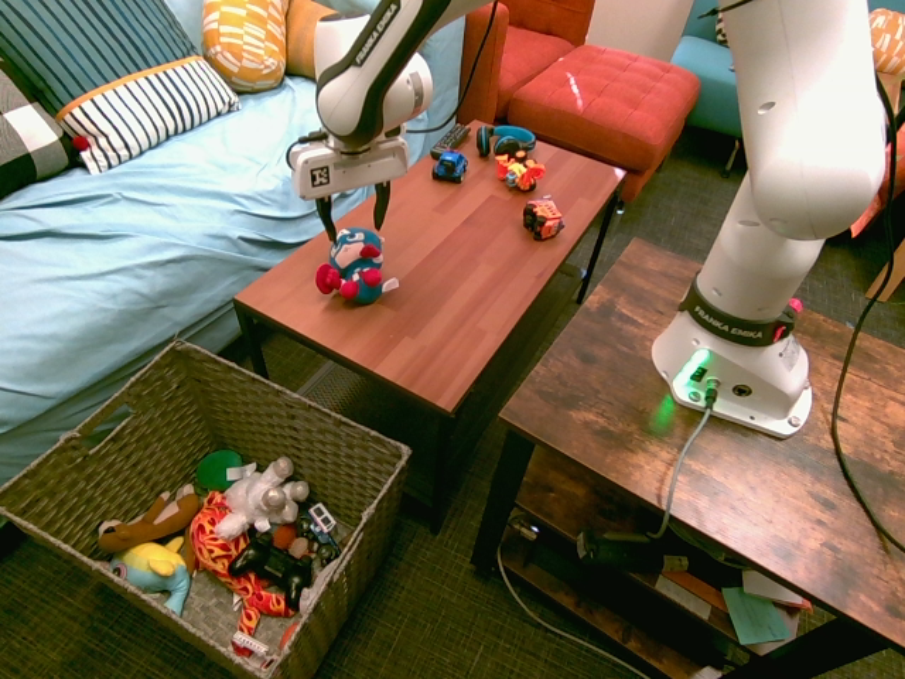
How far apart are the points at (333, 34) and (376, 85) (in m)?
0.15
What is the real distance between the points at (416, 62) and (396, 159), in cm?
19.4
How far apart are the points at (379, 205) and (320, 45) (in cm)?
27.5
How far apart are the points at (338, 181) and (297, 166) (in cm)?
7.1
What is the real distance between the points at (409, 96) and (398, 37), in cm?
12.1
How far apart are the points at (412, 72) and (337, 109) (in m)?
0.12
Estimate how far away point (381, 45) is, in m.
0.63
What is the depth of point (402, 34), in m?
0.61
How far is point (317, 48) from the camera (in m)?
0.76
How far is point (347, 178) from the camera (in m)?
0.89
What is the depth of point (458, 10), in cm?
60.8
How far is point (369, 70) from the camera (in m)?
0.65
